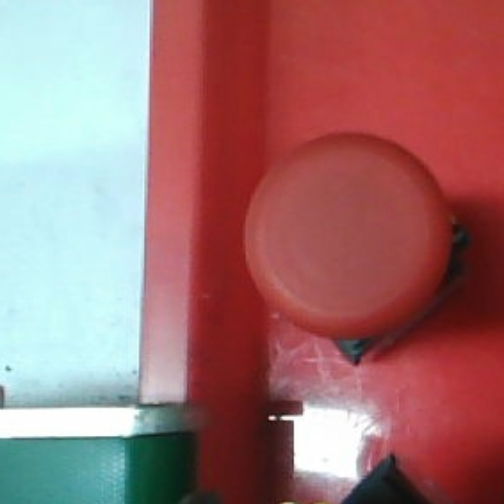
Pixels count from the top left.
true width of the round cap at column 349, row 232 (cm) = 4
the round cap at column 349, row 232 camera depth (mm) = 165
